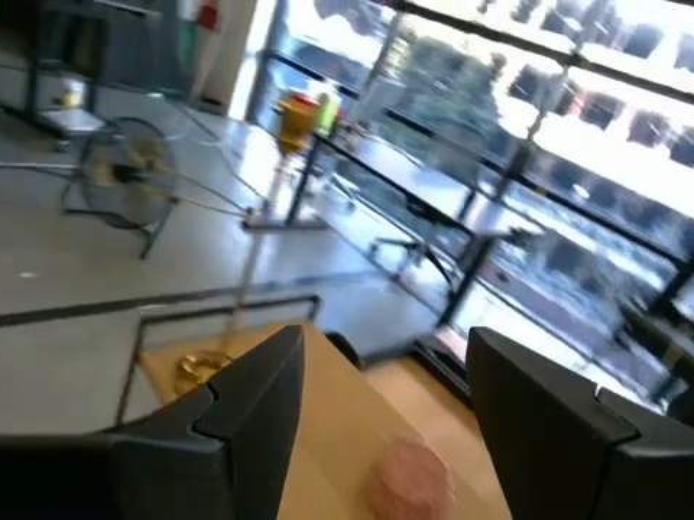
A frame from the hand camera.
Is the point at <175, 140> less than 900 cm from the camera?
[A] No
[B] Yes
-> B
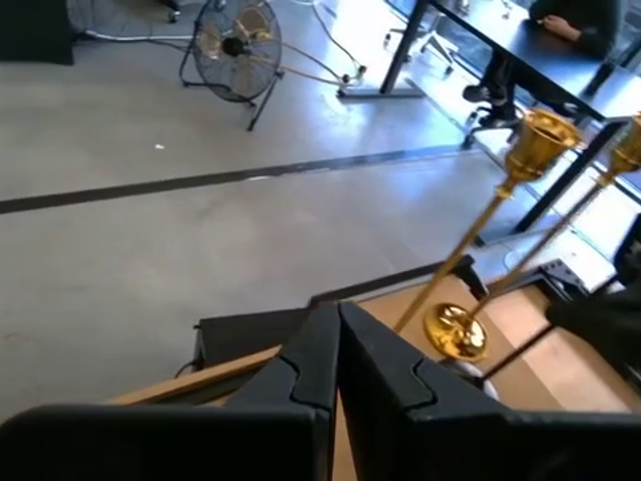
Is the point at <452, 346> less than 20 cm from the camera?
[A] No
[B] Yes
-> A
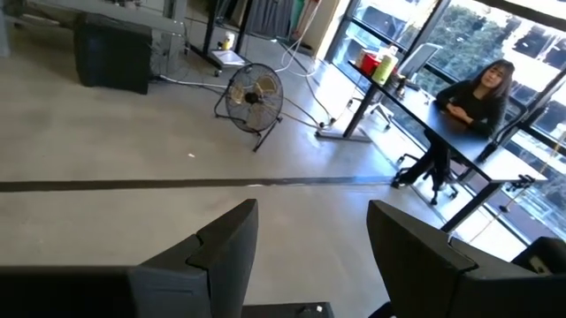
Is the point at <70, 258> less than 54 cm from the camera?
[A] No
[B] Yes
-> A
